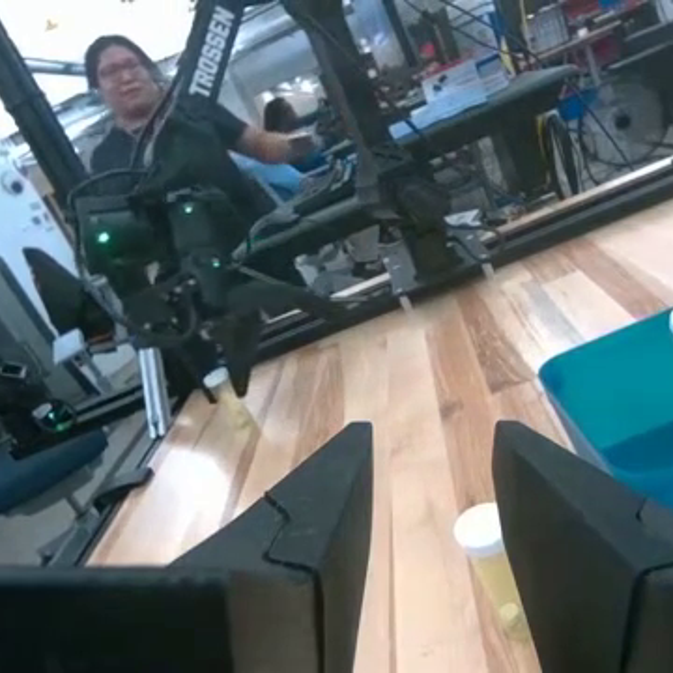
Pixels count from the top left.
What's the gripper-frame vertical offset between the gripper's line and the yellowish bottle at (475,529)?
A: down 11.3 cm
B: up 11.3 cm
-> A
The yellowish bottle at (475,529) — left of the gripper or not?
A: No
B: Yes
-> A
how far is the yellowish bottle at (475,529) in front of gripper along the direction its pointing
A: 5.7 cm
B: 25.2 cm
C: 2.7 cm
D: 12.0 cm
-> D
